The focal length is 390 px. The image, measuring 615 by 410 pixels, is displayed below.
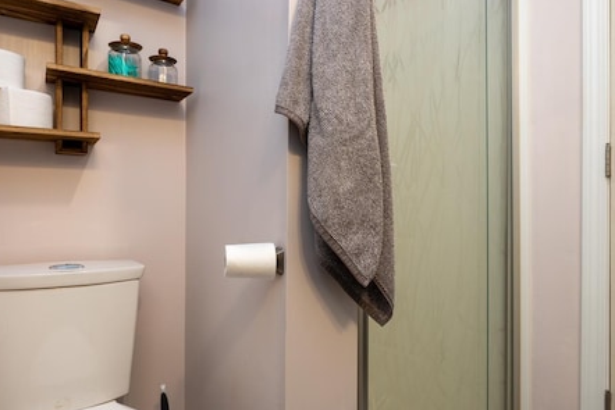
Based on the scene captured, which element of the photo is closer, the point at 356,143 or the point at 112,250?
the point at 356,143

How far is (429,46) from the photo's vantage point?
3.78 feet

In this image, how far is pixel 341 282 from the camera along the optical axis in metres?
0.84

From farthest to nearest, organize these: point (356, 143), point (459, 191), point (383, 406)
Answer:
1. point (459, 191)
2. point (383, 406)
3. point (356, 143)

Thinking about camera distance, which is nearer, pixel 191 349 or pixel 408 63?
pixel 408 63

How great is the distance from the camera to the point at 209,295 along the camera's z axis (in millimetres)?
1199

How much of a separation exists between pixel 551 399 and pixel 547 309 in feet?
0.95

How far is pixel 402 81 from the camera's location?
1.08 m

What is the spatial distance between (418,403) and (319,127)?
2.79 ft

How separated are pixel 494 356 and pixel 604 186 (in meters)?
0.63

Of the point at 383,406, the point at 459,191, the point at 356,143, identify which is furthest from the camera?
the point at 459,191

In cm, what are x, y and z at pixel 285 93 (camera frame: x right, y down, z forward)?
(-4, -22, 78)

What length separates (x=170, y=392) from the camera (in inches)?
53.9

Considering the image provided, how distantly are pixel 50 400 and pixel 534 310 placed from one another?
57.9 inches

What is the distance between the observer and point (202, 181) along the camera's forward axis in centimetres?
126

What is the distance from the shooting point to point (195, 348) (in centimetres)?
130

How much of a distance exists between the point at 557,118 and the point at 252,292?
3.67 ft

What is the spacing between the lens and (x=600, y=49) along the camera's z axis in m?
1.19

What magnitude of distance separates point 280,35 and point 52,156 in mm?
800

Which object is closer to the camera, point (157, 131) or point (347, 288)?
point (347, 288)

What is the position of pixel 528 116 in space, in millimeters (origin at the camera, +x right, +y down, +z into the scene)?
(755, -306, 1376)

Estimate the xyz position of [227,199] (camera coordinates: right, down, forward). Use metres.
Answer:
(-0.22, -0.02, 1.10)

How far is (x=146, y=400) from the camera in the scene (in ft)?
4.32
